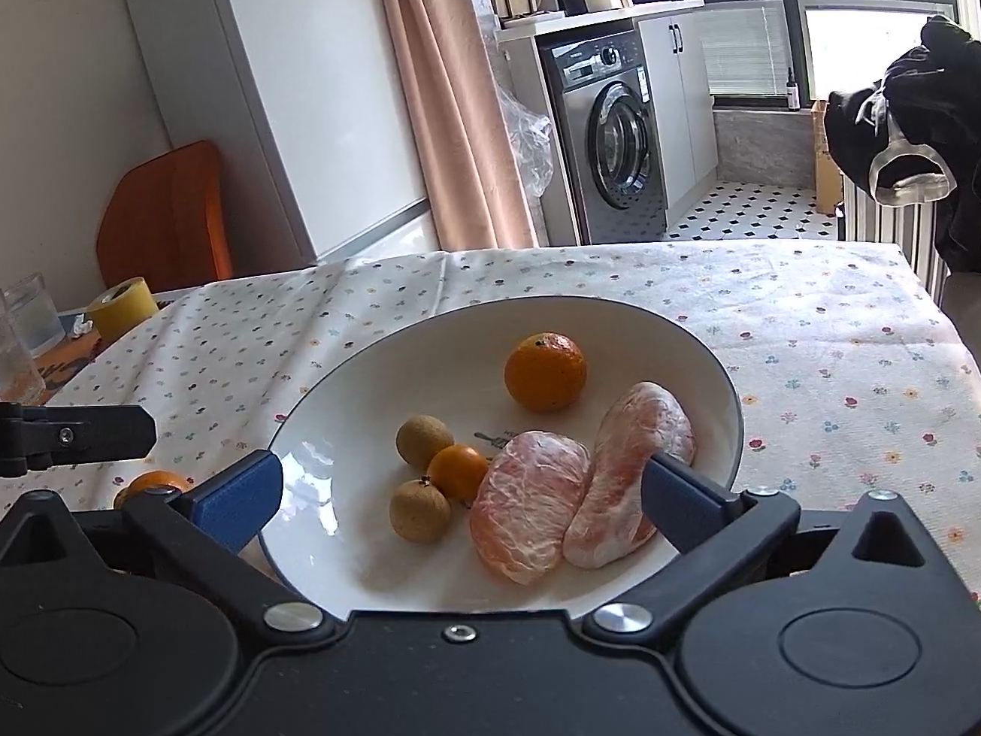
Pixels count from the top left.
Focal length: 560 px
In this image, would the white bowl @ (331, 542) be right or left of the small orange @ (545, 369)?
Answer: left
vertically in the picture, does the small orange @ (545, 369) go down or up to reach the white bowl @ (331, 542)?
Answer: down
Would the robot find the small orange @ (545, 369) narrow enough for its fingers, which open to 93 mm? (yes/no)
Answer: yes
